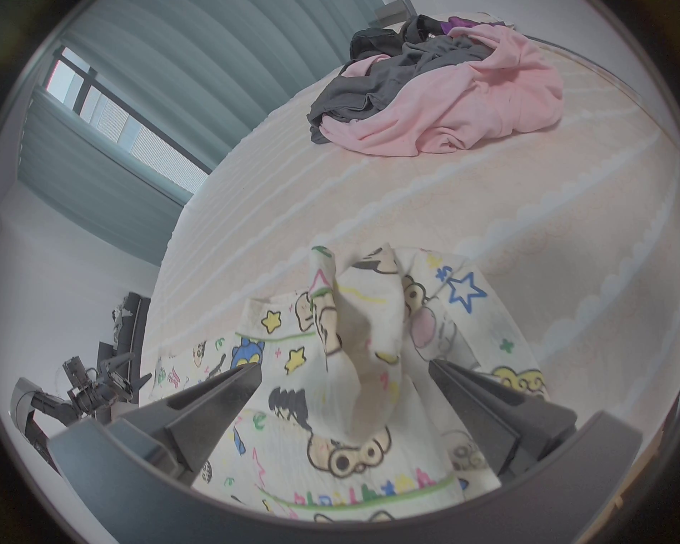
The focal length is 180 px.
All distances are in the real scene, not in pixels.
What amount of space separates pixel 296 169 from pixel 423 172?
213mm

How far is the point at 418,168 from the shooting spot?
16.0 centimetres

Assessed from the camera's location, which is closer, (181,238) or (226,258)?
(226,258)

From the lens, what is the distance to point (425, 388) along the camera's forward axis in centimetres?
8.8

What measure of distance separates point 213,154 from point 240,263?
1516mm

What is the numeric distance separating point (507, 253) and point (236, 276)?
0.986ft

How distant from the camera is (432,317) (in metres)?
0.110

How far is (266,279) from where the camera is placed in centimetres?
20.7

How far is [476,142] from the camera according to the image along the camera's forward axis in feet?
0.450

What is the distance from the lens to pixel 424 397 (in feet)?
0.282

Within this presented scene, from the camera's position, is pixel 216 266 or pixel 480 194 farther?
pixel 216 266

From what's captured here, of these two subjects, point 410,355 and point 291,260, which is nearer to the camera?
point 410,355

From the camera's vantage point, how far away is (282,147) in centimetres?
37.6

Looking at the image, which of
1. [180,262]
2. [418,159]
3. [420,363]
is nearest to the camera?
[420,363]

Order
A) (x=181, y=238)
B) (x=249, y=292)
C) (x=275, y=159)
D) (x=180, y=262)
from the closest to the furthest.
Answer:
(x=249, y=292) → (x=275, y=159) → (x=180, y=262) → (x=181, y=238)

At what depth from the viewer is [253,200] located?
32.7 centimetres

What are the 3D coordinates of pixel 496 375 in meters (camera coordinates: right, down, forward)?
(0.087, 0.057, 0.075)

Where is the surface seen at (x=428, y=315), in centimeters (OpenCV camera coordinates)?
(5.8, 2.8, 11.1)

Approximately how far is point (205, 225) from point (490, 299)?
64.0 centimetres

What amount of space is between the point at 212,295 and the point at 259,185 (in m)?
0.235

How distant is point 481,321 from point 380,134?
0.204 meters

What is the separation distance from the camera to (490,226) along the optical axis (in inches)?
4.26

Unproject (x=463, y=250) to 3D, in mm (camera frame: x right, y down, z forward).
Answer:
(86, -15, 114)
